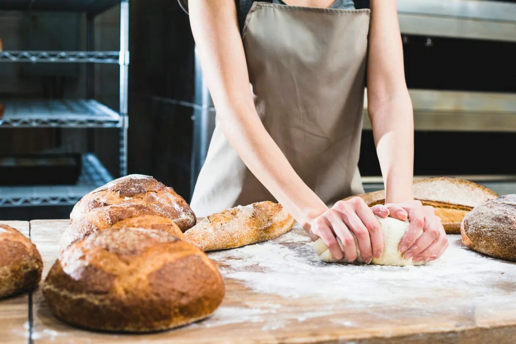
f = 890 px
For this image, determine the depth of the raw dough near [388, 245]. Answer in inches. 57.3 inches.
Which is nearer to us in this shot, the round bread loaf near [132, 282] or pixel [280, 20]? The round bread loaf near [132, 282].
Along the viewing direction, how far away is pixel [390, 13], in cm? 182.5 centimeters.
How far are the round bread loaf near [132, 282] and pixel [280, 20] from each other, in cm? 79.2 centimeters.
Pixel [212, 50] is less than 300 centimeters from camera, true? Yes.
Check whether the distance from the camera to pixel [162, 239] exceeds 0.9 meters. Yes.
